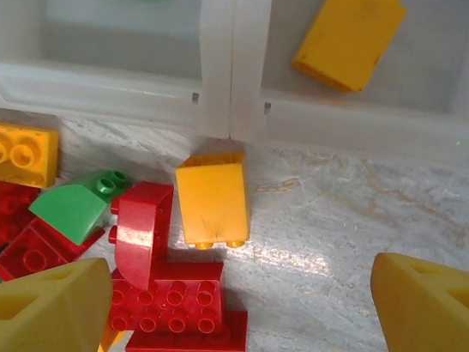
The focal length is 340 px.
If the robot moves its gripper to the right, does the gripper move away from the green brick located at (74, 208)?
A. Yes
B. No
A. Yes

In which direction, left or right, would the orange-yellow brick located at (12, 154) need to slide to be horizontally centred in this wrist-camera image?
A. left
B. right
B. right

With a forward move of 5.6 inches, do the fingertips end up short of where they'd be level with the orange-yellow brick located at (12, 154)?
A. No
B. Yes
A. No

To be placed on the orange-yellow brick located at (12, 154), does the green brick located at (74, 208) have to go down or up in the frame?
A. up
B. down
A. up

